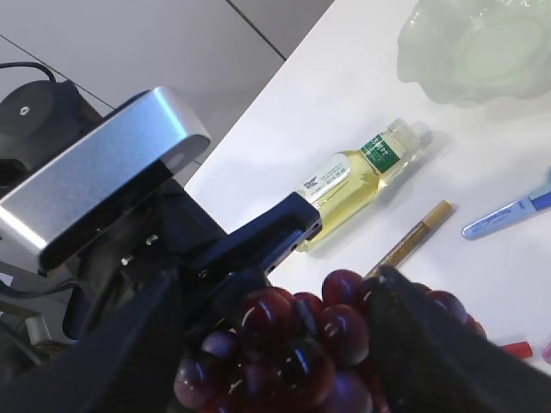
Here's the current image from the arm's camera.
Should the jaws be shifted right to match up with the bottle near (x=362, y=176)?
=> Yes
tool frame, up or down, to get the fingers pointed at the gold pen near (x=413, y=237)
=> It's down.
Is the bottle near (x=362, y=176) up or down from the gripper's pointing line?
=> Move the gripper down.
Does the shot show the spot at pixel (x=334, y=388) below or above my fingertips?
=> In the shot, the spot at pixel (x=334, y=388) is below the fingertips.
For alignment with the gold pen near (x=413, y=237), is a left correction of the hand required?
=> No
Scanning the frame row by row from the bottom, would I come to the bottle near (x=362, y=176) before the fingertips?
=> No.
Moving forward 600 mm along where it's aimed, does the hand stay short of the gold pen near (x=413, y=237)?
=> No
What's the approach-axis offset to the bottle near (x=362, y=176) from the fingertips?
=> I'd say 359 mm.
